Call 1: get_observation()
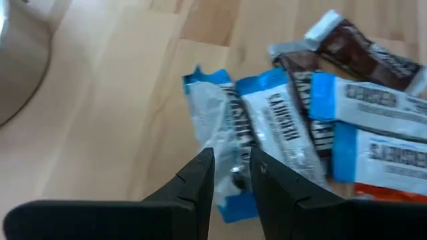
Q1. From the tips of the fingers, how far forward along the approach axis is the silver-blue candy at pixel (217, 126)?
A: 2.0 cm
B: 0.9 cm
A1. A

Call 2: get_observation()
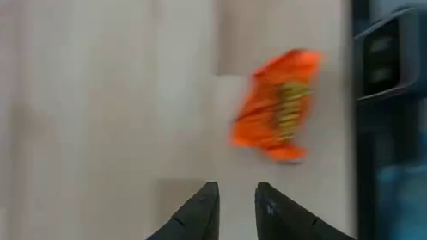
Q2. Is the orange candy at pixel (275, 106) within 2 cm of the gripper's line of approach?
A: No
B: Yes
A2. A

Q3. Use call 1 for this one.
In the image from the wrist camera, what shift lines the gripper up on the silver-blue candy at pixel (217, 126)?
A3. left: 0.9 cm, up: 1.0 cm

